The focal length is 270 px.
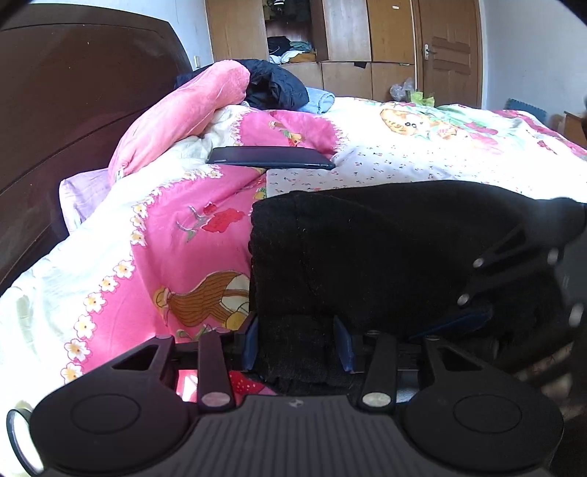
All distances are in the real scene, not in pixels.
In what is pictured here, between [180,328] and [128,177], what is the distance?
0.284 meters

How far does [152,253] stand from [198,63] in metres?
1.832

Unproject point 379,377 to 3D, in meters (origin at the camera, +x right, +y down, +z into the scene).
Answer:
(0.024, 0.034, 0.068)

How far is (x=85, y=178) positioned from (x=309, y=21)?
218.2 cm

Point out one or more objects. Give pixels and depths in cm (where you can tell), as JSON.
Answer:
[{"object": "floral quilt", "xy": [153, 234], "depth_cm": 25.7}, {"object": "black pants", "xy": [385, 249]}]

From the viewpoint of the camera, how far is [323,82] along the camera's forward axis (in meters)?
1.869

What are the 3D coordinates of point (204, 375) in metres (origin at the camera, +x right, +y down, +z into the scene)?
(-0.026, 0.034, 0.069)

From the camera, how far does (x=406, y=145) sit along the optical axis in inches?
19.77

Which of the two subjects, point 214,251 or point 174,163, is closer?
point 214,251

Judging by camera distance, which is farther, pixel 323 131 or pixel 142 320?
pixel 323 131

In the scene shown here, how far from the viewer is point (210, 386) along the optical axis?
65 mm

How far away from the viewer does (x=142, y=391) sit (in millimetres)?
56

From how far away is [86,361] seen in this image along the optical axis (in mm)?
155

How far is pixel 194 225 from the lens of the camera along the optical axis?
0.290 metres

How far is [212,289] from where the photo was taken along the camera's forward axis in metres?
0.209

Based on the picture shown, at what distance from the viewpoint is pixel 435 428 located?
0.151ft

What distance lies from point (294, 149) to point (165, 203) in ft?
1.151

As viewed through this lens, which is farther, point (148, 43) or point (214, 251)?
point (148, 43)
